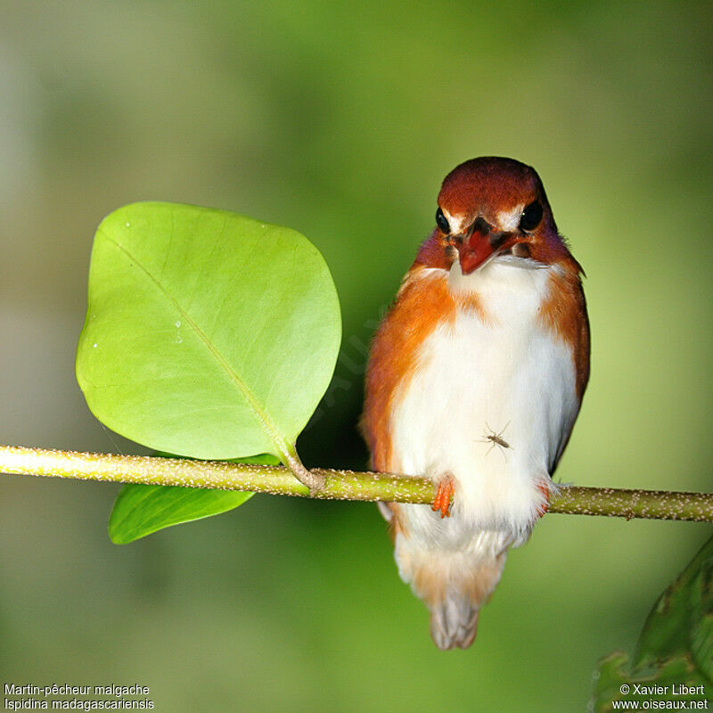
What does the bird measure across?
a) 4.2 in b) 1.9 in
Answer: b
